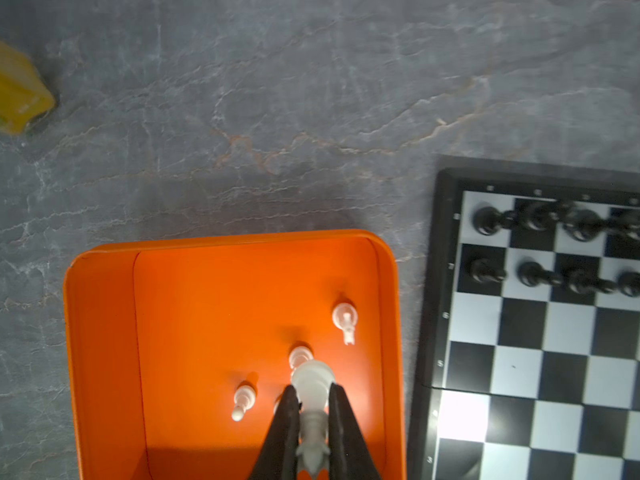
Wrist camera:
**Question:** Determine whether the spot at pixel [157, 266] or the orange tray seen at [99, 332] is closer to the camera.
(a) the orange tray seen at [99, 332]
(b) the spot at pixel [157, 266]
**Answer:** a

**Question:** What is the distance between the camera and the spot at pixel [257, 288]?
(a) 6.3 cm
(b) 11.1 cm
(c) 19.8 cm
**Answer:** c

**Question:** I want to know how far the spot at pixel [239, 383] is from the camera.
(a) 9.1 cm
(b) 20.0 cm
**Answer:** b

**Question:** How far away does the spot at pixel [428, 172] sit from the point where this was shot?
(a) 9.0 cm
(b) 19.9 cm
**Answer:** b

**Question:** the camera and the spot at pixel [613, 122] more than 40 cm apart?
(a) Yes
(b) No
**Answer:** b

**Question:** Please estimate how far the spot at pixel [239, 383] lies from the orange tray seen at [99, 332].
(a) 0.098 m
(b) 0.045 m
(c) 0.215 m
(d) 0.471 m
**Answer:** a

